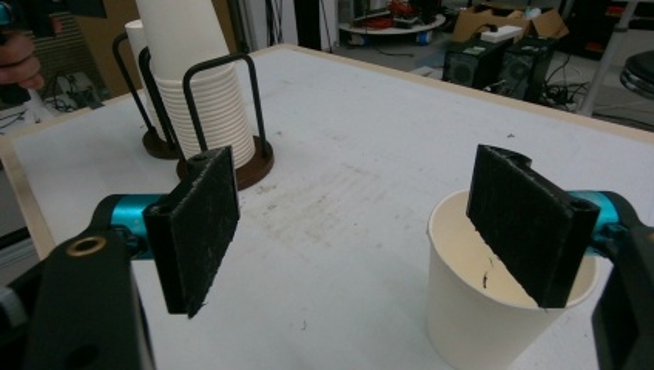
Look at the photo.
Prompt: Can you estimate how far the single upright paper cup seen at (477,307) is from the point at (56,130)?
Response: 23.6 in

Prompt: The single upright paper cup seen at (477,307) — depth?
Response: 5.8 in

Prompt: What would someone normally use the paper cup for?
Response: Holding drinks

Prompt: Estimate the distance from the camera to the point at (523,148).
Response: 14.7 in

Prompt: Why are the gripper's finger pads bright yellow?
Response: They're black, not yellow.

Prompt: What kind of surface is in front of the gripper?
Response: It's a white tabletop with a light wood-coloured edge and some smudges.

